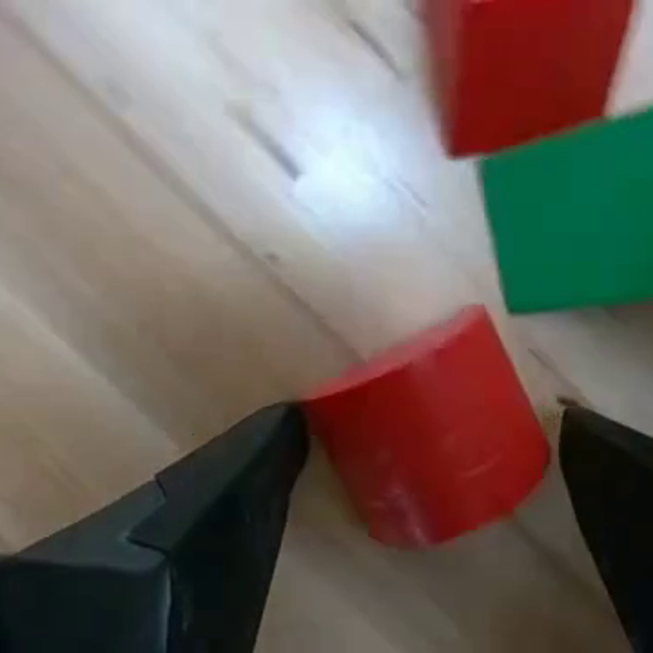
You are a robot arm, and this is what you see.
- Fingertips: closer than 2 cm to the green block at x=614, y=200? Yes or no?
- No
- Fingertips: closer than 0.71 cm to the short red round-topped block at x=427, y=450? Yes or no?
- No
